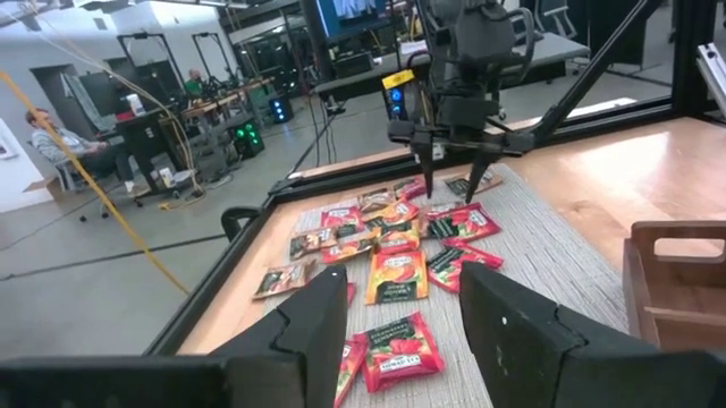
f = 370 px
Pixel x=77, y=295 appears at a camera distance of 256 centimetres.
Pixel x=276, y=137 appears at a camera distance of 536 centimetres.
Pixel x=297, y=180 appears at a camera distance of 75 centimetres.
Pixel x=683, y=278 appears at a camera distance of 28 centimetres.
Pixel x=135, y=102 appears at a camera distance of 374 centimetres.
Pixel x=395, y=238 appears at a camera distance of 47 centimetres.
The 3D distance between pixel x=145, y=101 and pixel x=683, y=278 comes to 453 centimetres.
